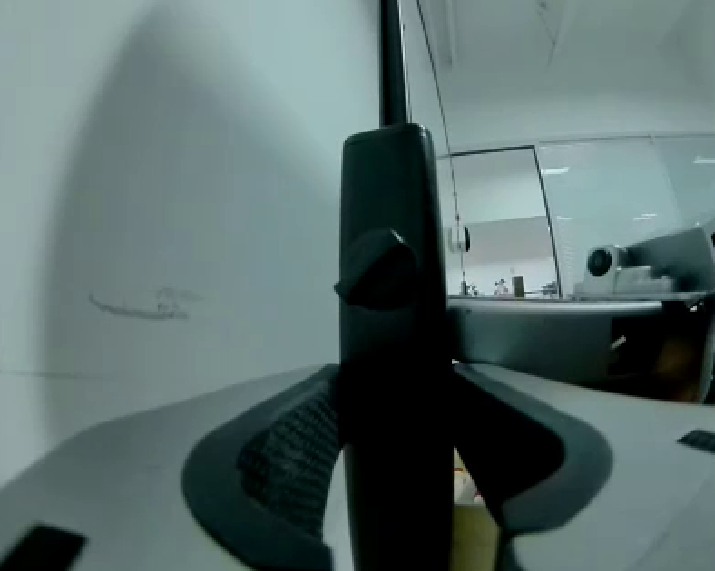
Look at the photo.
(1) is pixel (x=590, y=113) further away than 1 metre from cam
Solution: Yes.
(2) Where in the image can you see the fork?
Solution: Not in the image.
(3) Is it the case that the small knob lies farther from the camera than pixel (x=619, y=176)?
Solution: No.
